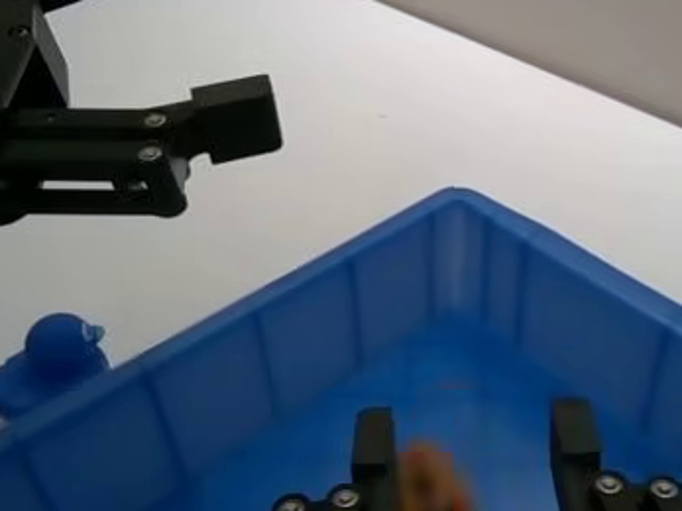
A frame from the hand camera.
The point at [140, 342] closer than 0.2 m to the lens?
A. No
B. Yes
A
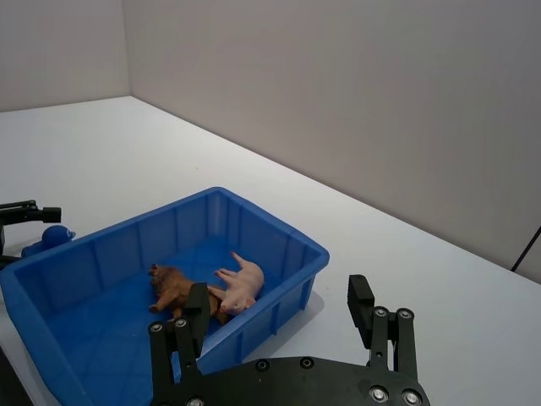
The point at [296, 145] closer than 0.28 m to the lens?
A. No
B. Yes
A
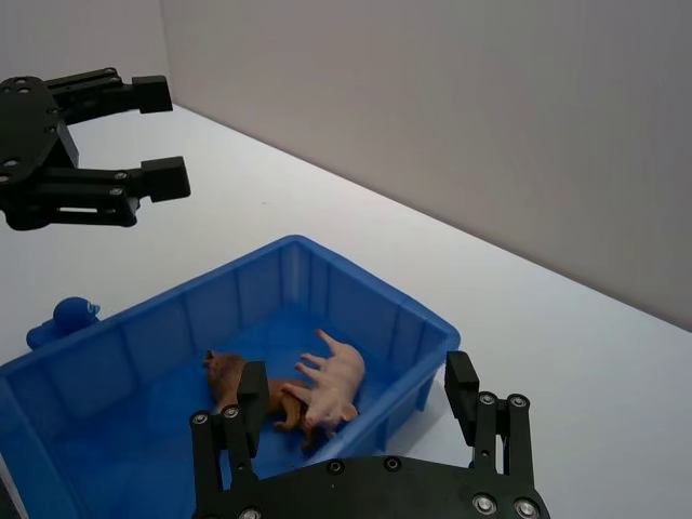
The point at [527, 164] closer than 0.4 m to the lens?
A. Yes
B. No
B
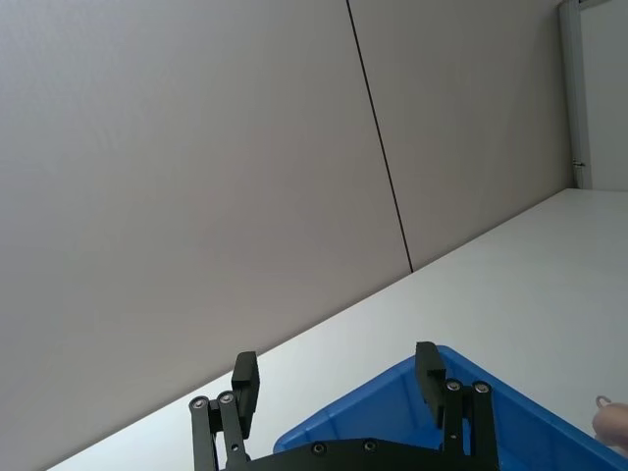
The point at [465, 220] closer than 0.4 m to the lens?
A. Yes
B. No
B
